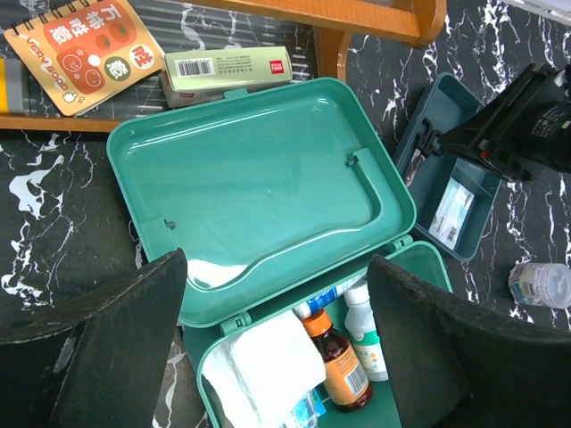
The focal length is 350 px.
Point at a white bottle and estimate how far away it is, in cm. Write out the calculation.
Pixel: (359, 321)
Edge pixels: (352, 287), (373, 381)
Apparent span = sqrt((373 - 352)^2 + (381 - 287)^2) = 96 px
True span: about 9.8 cm
Depth = focal length * true span / apparent span = 350 * 9.8 / 96 = 35.7 cm
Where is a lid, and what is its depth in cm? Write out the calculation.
Pixel: (274, 185)
Edge pixels: (219, 102), (305, 281)
Apparent span = sqrt((305 - 219)^2 + (281 - 102)^2) = 199 px
True span: about 15.6 cm
Depth = focal length * true span / apparent span = 350 * 15.6 / 199 = 27.4 cm
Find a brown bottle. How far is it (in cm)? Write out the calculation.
Pixel: (350, 390)
Edge pixels: (312, 315), (359, 408)
Apparent span = sqrt((359 - 312)^2 + (408 - 315)^2) = 104 px
True span: about 10.2 cm
Depth = focal length * true span / apparent span = 350 * 10.2 / 104 = 34.3 cm
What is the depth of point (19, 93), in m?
0.28
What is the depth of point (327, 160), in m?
0.32
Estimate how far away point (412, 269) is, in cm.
31.8
